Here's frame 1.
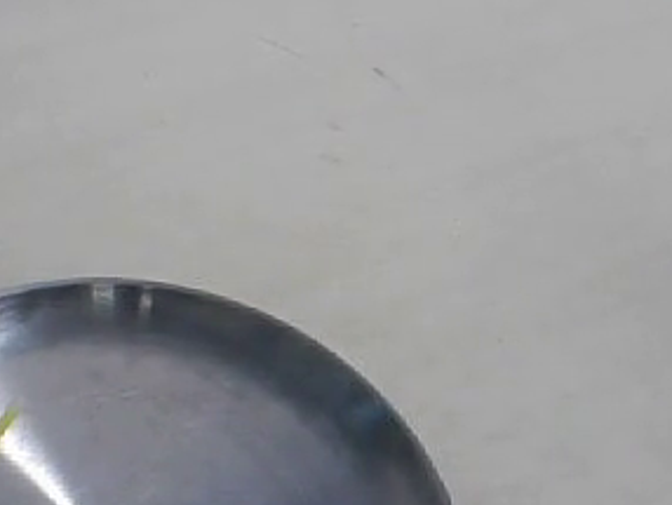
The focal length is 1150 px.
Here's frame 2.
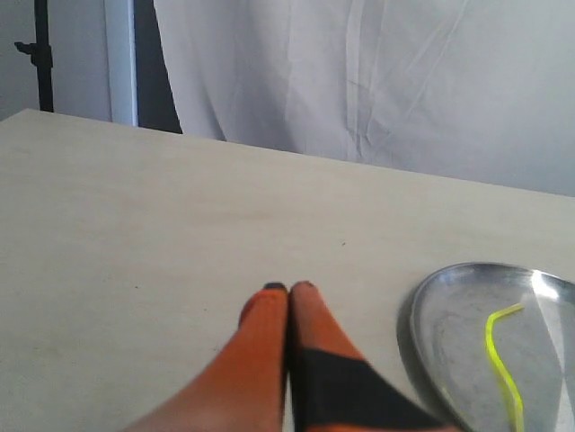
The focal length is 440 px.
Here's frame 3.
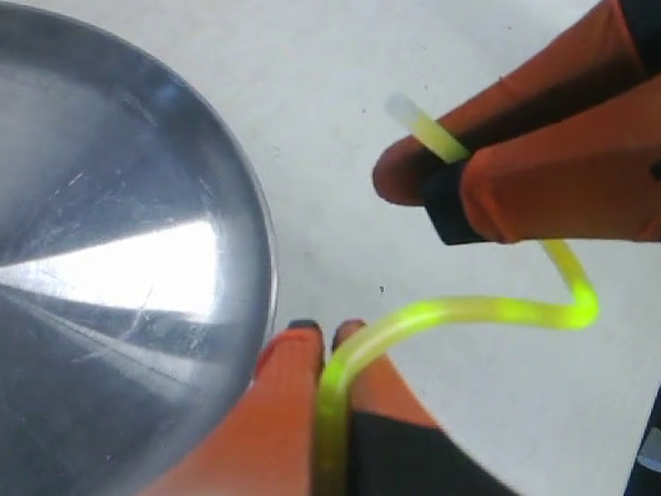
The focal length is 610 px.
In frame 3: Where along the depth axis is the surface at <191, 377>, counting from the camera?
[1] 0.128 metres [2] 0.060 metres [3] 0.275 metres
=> [3]
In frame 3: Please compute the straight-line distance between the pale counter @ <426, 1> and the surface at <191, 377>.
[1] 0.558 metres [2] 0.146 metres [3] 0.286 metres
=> [3]
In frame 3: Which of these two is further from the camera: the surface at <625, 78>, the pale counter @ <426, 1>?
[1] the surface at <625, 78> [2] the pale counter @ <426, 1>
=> [2]
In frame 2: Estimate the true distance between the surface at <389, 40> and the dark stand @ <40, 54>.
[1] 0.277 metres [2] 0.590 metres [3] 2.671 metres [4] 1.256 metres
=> [2]
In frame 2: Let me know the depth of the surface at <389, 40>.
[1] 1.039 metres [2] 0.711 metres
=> [2]
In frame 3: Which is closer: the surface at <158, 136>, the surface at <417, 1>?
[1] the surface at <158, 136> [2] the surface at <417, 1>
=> [1]
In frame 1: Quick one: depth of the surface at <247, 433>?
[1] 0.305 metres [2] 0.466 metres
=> [2]
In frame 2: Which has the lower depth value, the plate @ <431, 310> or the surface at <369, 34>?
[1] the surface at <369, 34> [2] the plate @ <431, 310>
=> [2]
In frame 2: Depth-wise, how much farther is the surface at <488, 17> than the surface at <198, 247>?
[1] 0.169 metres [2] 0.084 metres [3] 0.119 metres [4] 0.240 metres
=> [4]
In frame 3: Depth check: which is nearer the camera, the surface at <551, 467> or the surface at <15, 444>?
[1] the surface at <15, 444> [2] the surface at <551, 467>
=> [1]
